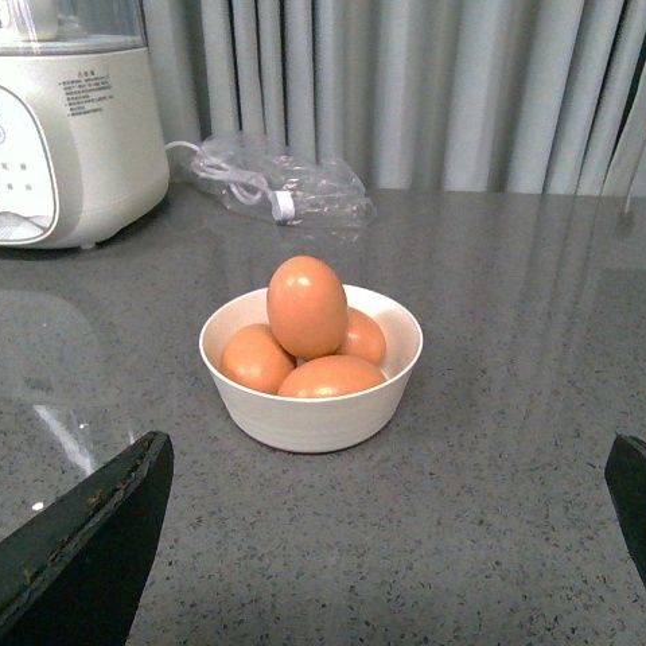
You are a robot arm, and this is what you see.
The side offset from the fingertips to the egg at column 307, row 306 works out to 2.3 centimetres left.
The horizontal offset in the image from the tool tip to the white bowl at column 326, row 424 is 1.4 centimetres left.
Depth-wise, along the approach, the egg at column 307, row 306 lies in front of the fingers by 15.9 centimetres.
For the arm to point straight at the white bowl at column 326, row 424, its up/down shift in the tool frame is 9.5 centimetres down.
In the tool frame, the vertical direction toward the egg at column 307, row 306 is down.
